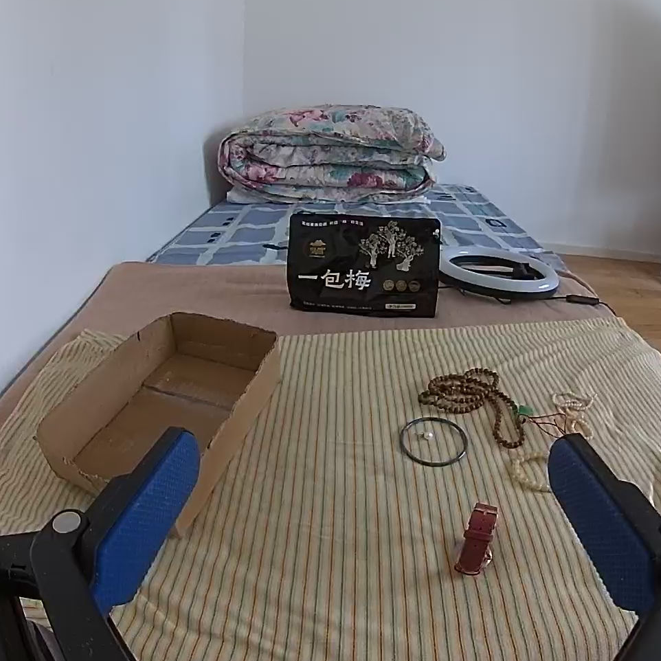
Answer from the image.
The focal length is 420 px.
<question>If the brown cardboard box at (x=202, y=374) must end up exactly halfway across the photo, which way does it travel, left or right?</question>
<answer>Right.</answer>
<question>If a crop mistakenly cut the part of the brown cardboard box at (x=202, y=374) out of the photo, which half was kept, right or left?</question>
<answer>Right.</answer>
